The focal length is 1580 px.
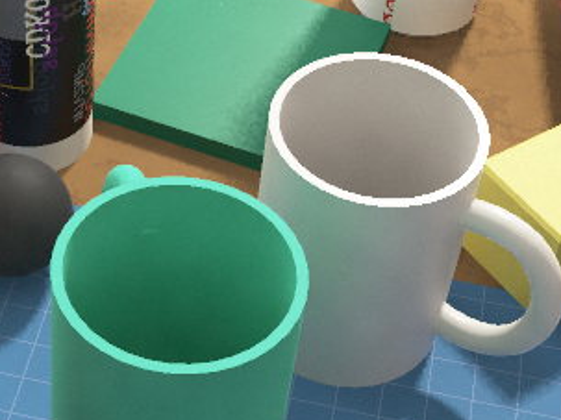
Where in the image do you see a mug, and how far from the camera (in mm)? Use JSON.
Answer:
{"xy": [386, 243], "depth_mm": 476}

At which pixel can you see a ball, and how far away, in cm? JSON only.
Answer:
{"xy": [10, 213], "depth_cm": 51.4}

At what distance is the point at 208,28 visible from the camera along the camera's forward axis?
0.632 metres

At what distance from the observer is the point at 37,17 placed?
0.524 meters

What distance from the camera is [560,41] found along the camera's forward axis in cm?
65.9

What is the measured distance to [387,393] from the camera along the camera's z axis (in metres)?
0.528

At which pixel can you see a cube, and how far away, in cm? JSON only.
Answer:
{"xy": [560, 208], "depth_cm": 53.6}

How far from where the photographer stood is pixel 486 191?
55.0 centimetres

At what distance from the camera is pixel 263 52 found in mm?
625
